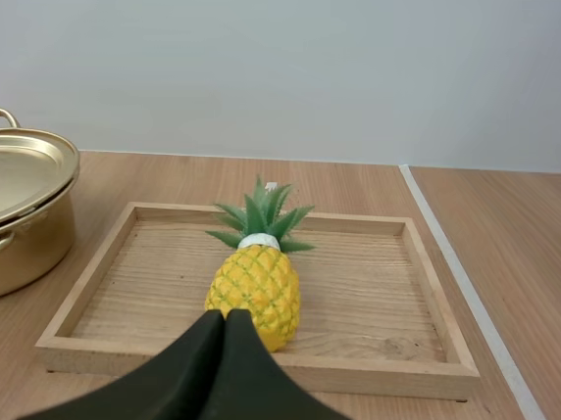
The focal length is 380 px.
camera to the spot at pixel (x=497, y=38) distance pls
around 40.3cm
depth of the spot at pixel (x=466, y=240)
around 36.1cm
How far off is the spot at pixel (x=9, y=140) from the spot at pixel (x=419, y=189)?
around 41.7cm
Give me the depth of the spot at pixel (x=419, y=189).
around 43.8cm
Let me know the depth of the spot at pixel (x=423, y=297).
around 28.6cm
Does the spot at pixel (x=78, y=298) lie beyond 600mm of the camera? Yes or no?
no
